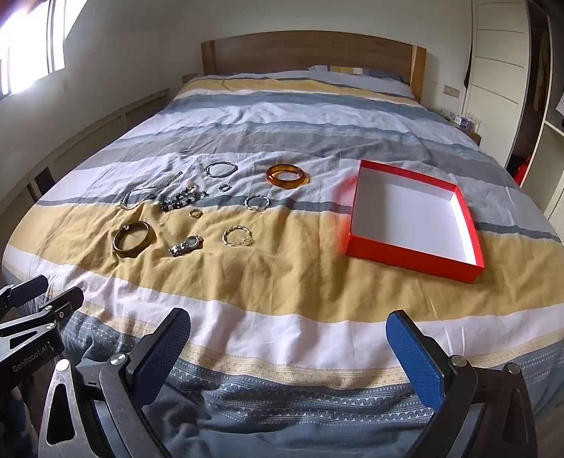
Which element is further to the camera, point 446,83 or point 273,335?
point 446,83

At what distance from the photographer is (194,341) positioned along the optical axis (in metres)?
0.200

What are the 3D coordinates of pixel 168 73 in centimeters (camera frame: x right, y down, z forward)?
(-110.0, -152.7, 166.1)

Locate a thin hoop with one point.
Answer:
(220, 169)

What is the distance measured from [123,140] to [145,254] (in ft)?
2.627

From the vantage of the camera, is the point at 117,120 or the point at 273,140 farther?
the point at 117,120

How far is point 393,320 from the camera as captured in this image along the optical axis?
0.098 metres

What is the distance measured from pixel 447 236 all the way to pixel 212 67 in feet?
6.884

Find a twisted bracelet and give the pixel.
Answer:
[238,236]

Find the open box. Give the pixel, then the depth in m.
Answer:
(466,267), 0.225 m

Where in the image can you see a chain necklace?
(141,197)

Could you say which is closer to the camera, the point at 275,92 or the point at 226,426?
the point at 226,426

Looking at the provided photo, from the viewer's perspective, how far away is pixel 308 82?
4.161 feet

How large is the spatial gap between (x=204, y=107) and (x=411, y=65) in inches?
63.44

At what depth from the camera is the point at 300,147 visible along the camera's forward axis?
536 millimetres

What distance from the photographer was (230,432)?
14.3 cm

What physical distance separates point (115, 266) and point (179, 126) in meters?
0.700

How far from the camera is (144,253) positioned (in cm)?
28.9

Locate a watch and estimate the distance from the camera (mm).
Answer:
(185, 244), 303 mm

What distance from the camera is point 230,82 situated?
1336 mm

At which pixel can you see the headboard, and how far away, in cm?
(313, 50), 140.4 cm

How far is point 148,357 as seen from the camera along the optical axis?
6.6 cm

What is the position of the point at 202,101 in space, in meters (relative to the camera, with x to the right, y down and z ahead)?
(-0.466, -0.749, 1.146)
